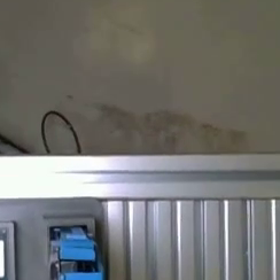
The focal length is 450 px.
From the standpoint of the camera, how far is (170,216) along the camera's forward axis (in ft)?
1.25

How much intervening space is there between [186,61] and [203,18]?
5.12 inches

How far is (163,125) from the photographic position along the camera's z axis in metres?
1.27

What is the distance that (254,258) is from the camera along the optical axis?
0.39 m

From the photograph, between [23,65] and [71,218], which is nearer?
[71,218]

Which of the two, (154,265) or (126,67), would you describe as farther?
(126,67)

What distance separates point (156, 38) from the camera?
130.0cm

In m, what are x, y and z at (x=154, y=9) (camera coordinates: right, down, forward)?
(0.034, -0.357, 1.310)

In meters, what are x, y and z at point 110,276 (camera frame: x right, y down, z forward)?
(-0.024, 0.113, 0.367)

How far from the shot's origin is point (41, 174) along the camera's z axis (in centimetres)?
36.5

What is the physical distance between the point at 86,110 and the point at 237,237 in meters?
0.89

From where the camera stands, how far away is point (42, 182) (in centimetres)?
36.4

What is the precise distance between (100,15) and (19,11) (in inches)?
8.70

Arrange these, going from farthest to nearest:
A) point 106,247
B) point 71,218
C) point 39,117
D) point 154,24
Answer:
point 154,24
point 39,117
point 106,247
point 71,218

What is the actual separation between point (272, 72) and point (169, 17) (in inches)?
12.69

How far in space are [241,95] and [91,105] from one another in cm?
41.4

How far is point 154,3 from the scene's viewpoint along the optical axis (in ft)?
4.31

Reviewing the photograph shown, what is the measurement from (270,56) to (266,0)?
0.16 meters

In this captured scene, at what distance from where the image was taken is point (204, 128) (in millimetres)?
1292

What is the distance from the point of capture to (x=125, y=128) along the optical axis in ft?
4.10

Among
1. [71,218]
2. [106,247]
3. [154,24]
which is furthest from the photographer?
[154,24]

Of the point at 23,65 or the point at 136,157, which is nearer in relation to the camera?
the point at 136,157

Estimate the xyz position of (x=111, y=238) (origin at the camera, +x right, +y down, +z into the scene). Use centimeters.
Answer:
(-2.3, 8.1, 37.1)
